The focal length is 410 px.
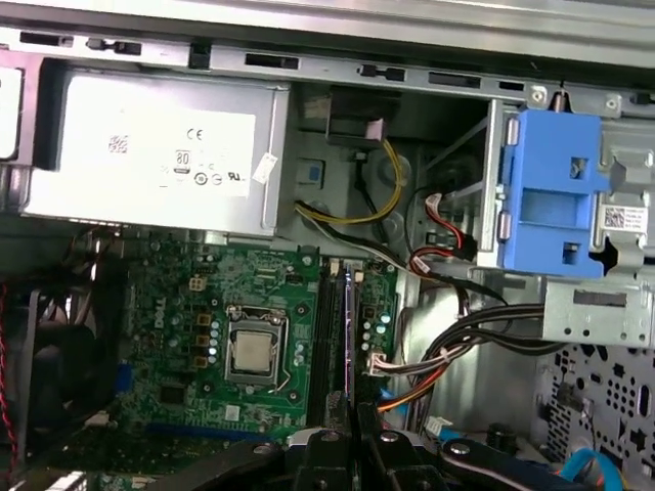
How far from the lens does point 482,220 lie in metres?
0.21

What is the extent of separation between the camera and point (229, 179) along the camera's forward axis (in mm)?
209

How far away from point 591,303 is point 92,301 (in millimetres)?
300

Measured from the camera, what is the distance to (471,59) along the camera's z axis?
0.649 ft

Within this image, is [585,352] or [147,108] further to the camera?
[585,352]

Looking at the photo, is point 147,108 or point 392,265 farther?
point 392,265

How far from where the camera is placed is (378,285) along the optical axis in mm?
352

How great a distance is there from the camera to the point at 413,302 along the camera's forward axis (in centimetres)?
35.7

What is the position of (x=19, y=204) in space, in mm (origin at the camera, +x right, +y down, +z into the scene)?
(-157, -24, 206)

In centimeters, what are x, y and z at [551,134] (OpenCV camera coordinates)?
(11.2, -5.8, 20.0)

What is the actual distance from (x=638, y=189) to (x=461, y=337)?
145mm

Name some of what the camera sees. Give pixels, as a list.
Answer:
- ram [349, 338]

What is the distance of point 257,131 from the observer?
20.9 cm

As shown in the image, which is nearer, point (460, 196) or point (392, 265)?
point (460, 196)

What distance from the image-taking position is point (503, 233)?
0.20 m

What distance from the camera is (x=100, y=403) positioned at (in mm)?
281

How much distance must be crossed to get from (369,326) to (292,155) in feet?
0.52

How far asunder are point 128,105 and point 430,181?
23.8 cm
